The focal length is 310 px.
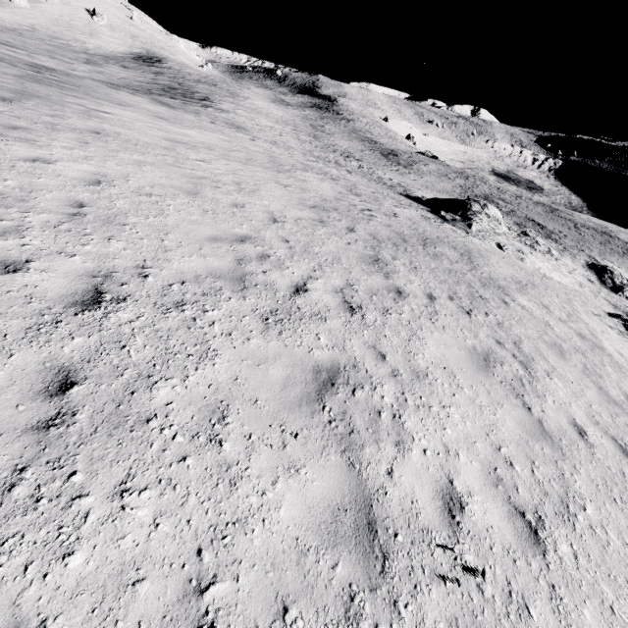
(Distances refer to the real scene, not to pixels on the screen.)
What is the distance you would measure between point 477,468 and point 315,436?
2285 millimetres

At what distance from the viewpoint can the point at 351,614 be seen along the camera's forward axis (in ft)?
7.84

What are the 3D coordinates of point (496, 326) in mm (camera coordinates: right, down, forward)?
(4955, 334, 8547)

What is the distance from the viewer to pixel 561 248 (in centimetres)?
3000

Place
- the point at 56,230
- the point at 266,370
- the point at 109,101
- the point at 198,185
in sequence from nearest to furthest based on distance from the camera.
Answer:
1. the point at 266,370
2. the point at 56,230
3. the point at 198,185
4. the point at 109,101

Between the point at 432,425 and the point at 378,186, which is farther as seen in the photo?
the point at 378,186

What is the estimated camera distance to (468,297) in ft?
31.9

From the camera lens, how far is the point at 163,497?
8.16 ft

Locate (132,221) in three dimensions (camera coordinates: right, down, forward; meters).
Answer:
(-3.35, -1.72, 5.81)

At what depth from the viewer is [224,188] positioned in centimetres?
956

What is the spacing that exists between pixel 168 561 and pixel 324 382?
247 centimetres

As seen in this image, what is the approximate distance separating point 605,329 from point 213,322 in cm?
1899

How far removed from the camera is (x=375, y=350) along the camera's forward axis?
5.32 m

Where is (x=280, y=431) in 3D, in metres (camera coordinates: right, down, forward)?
(-0.36, 1.25, 3.36)

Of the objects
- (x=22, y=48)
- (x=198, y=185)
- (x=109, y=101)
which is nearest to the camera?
(x=198, y=185)

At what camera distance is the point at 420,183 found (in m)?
46.8

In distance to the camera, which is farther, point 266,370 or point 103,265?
point 103,265

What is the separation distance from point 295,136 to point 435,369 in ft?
160

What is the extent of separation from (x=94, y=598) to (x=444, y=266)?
1228 centimetres

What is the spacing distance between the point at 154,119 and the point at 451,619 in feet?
60.1

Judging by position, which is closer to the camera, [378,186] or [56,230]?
[56,230]

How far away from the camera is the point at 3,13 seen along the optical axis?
2940 inches

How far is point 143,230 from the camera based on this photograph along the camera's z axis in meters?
5.69
